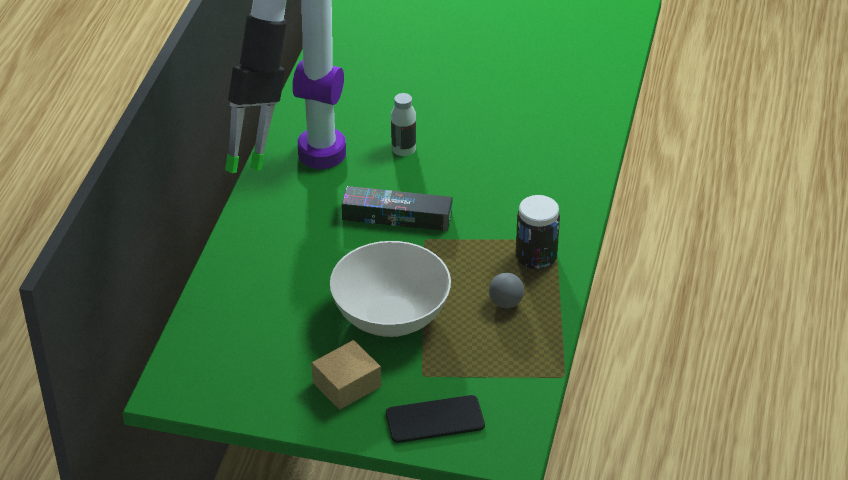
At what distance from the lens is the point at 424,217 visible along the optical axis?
116.13 inches

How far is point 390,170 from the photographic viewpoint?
3081 mm

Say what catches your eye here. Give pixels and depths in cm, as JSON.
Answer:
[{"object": "jar", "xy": [537, 232], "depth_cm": 283.2}, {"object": "phone", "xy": [435, 418], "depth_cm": 264.2}]

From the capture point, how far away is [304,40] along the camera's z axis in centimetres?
293.6

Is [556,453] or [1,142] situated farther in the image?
[1,142]

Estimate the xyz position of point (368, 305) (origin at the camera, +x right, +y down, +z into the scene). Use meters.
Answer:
(-0.089, 0.105, 2.825)

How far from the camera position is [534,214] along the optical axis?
282.8 centimetres

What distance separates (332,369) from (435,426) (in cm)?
18.0

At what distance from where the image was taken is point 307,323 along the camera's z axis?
2.802 m

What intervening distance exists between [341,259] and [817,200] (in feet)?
5.902

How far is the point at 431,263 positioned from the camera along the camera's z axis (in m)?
2.824

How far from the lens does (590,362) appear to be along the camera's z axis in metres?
3.845

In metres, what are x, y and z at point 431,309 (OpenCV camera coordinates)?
(0.012, 0.110, 2.799)

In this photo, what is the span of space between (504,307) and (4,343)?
1517mm

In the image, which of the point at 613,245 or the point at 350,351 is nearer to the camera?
the point at 350,351

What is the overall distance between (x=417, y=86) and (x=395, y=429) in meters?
0.850

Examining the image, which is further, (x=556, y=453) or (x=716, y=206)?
(x=716, y=206)

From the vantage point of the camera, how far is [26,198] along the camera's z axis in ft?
13.949
